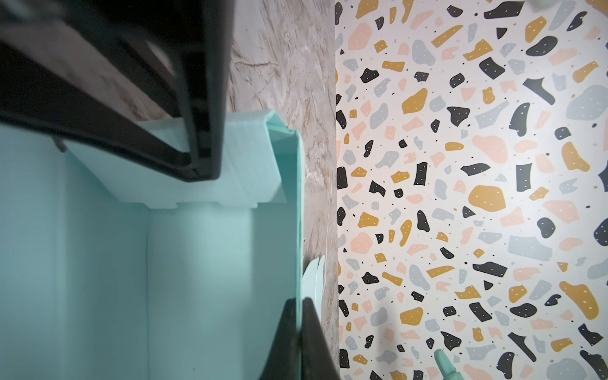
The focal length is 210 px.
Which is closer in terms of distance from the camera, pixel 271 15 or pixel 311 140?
pixel 271 15

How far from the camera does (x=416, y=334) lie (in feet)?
1.805

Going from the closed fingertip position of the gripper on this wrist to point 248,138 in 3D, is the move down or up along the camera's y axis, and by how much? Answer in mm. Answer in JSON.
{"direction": "up", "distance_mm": 68}

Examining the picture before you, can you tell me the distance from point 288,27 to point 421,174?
0.417m

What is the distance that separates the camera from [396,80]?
0.515m

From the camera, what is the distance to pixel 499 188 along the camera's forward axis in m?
0.459

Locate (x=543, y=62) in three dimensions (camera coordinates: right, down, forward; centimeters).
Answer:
(47.4, -22.6, 41.4)

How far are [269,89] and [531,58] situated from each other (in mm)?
532

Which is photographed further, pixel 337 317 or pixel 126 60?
pixel 337 317

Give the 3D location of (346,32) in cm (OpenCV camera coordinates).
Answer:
(12.2, -37.4, 55.0)

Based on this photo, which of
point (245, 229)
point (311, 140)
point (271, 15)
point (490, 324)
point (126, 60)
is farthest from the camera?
point (490, 324)

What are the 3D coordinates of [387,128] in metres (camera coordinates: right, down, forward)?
(0.222, -0.138, 0.534)

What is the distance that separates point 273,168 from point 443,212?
546mm

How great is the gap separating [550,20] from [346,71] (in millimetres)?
385

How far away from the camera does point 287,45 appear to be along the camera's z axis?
30.4 cm

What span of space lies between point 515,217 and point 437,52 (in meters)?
0.374

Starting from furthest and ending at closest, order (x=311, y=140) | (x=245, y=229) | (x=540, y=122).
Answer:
(x=540, y=122)
(x=311, y=140)
(x=245, y=229)

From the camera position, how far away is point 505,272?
46.9cm

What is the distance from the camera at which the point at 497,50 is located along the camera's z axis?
43.8cm

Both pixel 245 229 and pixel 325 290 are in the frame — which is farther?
pixel 325 290

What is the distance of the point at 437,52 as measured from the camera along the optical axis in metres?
0.478

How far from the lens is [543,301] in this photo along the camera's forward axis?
0.449 metres

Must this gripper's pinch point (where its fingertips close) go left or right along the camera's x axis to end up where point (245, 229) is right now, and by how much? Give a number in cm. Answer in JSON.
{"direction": "left", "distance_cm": 3.0}

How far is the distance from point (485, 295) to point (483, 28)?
542 millimetres

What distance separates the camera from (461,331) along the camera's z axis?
0.511m

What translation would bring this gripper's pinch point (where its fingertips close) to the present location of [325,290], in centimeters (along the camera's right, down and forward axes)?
(6.1, 16.3, 37.9)

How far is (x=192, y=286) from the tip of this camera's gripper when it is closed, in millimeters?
73
